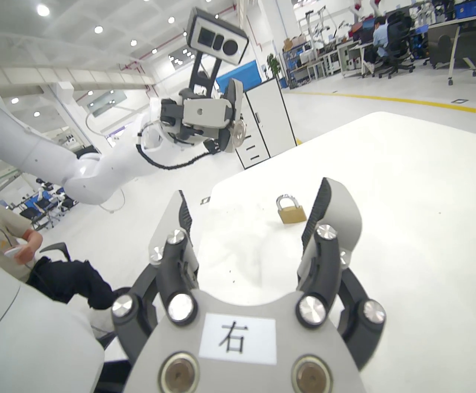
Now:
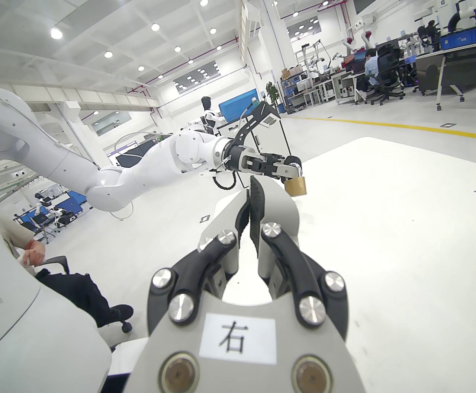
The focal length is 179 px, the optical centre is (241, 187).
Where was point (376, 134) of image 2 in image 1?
[384, 110]
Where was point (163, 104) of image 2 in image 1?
[158, 81]
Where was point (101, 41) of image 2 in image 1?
[91, 16]
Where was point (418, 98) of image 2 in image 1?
[429, 71]
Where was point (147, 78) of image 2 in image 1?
[141, 53]
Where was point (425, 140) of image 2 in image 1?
[435, 116]
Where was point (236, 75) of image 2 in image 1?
hidden
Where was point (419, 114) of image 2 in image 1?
[429, 88]
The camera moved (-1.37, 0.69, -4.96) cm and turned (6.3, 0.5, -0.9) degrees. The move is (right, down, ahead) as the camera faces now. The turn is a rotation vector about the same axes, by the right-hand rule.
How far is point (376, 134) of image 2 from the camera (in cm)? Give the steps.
Match in image 1: (384, 110)
Lens distortion: too large to triangulate
Depth ≈ 225.8 cm
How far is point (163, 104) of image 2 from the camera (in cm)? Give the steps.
Match in image 1: (158, 81)
Lens distortion: small
With the camera's turn undone = (158, 81) rotated by (-6.3, -0.5, 0.9) degrees = (162, 105)
Disparity in x = 162 - 163 = -1 px, too small to triangulate
Depth ≈ 600.7 cm
